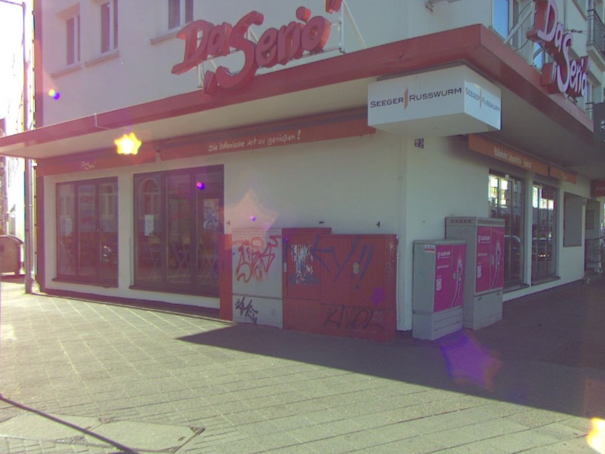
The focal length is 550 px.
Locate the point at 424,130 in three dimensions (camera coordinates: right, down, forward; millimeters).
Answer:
(1767, -1340, 8029)

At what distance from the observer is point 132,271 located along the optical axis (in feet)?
39.1

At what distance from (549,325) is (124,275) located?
8477 mm

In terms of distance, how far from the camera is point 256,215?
382 inches

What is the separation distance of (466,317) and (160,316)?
5.25 m

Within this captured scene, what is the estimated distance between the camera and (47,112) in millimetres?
14027

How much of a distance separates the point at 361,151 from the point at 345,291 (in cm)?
203

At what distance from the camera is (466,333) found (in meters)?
8.00

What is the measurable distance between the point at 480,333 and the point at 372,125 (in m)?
3.33

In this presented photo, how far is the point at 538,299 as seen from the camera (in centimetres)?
1213

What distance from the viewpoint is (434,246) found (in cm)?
781

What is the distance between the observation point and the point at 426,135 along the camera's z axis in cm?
826

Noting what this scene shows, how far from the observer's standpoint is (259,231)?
360 inches

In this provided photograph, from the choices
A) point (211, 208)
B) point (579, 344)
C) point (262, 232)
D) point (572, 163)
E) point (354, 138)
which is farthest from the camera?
point (572, 163)

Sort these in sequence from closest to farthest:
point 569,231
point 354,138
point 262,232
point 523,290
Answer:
1. point 354,138
2. point 262,232
3. point 523,290
4. point 569,231

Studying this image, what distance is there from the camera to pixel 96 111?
9.72m

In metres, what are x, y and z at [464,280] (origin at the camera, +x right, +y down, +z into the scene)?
(2.51, 0.81, 8.53)

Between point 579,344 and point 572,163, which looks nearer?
point 579,344

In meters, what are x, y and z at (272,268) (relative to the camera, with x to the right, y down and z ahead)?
(-0.48, 0.65, 8.97)

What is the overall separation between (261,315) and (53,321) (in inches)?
144

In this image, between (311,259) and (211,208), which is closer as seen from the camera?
(311,259)

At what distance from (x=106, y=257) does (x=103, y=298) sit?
2.88 m

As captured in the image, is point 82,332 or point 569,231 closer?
point 82,332
